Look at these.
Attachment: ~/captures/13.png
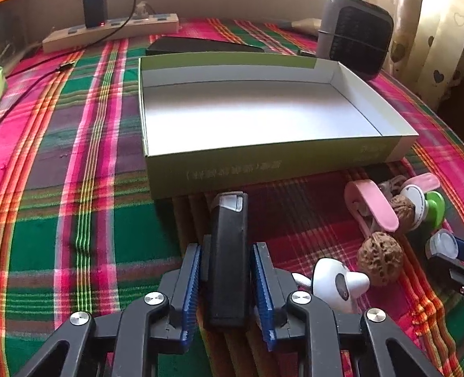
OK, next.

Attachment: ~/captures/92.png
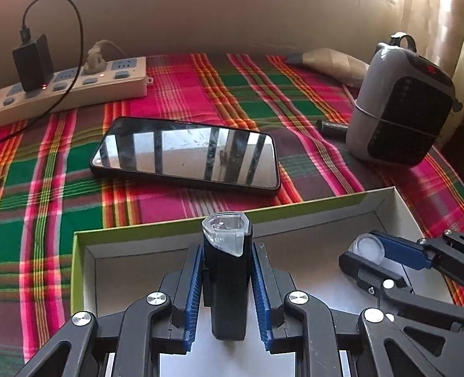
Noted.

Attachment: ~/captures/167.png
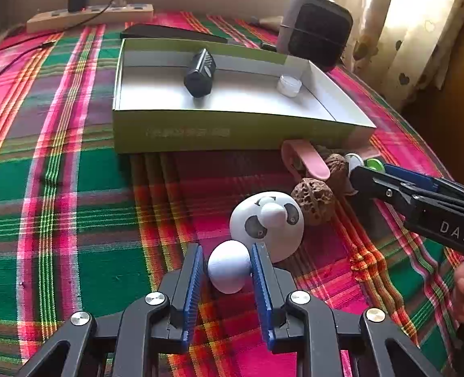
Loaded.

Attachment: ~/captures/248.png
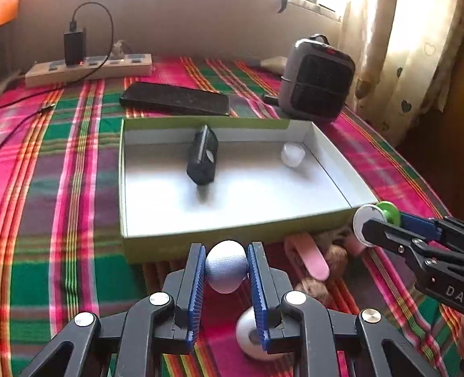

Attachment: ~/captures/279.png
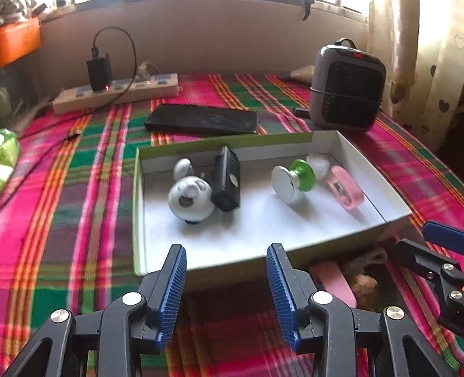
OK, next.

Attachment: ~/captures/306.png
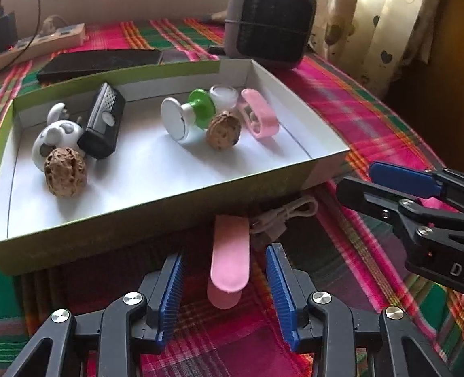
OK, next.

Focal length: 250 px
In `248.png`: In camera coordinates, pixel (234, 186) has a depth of 248 millimeters.
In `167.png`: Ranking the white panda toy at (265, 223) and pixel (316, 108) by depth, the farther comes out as pixel (316, 108).
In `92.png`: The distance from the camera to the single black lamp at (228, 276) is 106 millimeters.
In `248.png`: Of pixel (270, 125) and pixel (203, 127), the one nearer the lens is pixel (203, 127).
